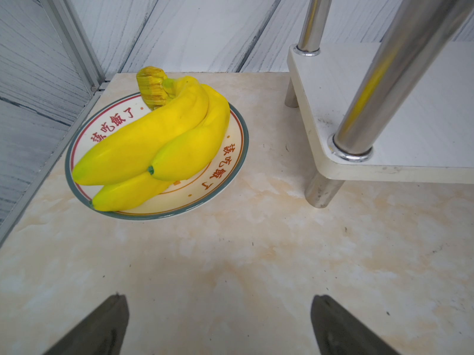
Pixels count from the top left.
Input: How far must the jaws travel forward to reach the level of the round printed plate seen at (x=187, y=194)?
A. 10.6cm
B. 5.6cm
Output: A.
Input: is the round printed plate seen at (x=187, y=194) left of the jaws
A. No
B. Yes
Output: B.
